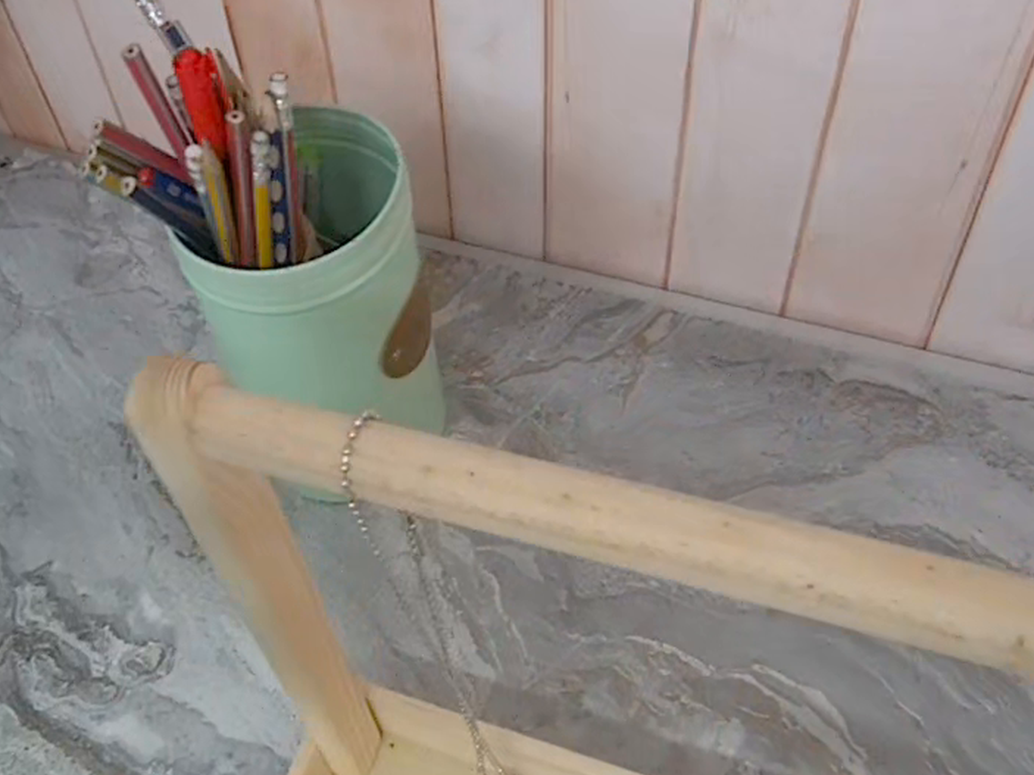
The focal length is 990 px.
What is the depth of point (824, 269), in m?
0.54
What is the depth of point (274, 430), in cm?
23.9
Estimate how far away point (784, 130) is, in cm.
49.4
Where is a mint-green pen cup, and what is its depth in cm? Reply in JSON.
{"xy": [316, 327], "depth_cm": 42.9}
